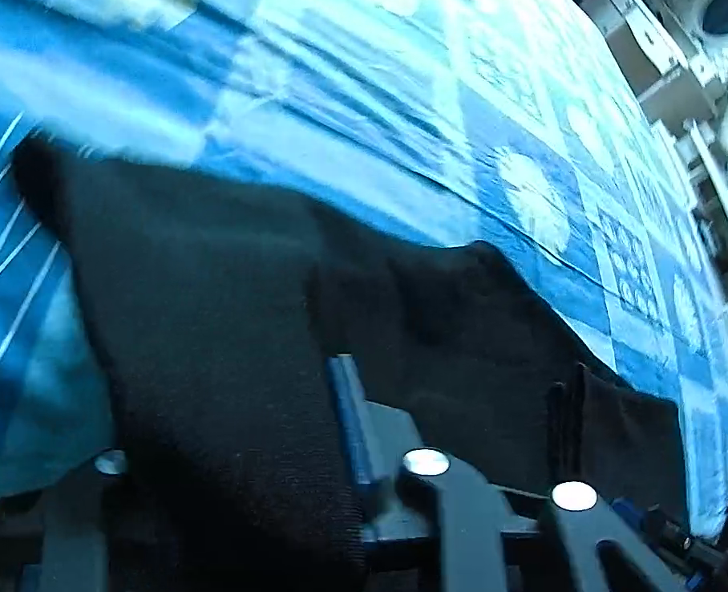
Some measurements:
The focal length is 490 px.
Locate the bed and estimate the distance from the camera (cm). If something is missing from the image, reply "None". (195, 50), 28 centimetres
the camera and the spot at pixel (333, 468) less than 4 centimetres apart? nope
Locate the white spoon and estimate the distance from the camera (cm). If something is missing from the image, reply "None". None
